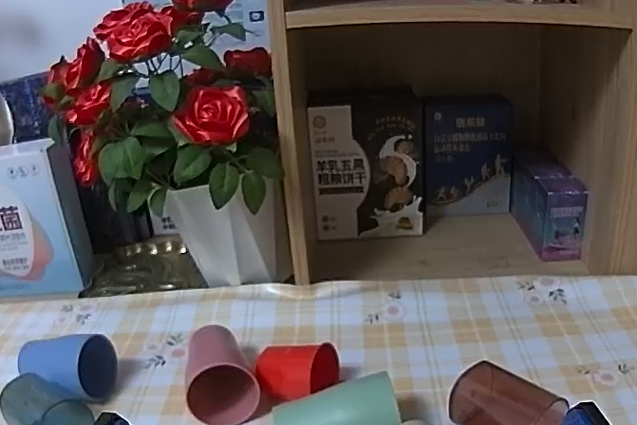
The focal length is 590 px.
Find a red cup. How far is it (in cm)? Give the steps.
Position in the image: (286, 371)
Endpoints: (256, 375), (339, 369)
Span in the image = sqrt((339 - 256)^2 + (375 - 369)^2) = 83 px
Physical span ≈ 8.2 cm
Depth = focal length * physical span / span in the image = 590 * 8.2 / 83 = 58.3 cm
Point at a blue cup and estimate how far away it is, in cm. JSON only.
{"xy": [80, 366], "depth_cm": 56.7}
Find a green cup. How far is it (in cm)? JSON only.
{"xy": [344, 422], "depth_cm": 48.3}
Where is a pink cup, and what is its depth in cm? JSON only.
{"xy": [222, 396], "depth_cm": 58.0}
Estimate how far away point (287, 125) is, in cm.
65.9
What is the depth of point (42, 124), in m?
0.85
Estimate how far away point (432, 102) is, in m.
0.94
